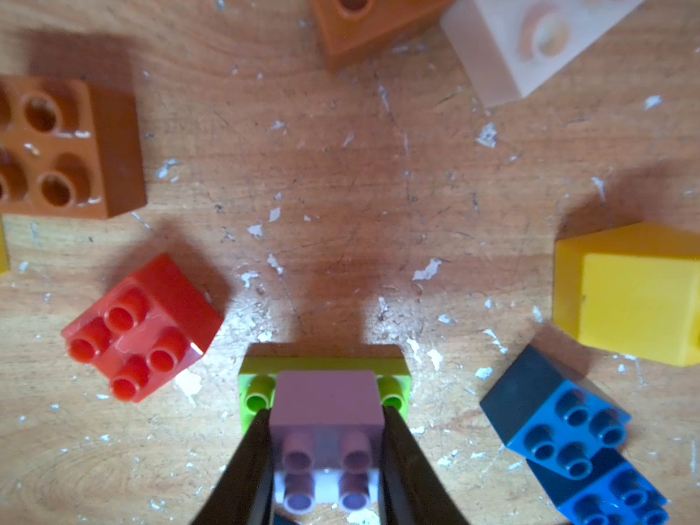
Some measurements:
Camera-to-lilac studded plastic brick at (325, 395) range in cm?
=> 9.0 centimeters
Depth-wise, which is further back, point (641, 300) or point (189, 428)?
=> Point (189, 428)
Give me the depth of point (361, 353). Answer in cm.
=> 11.8 centimeters
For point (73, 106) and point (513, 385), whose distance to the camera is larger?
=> Point (513, 385)
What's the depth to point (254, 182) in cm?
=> 9.3 centimeters
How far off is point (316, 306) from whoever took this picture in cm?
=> 10.9 centimeters
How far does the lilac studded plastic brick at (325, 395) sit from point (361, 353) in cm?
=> 3.0 centimeters
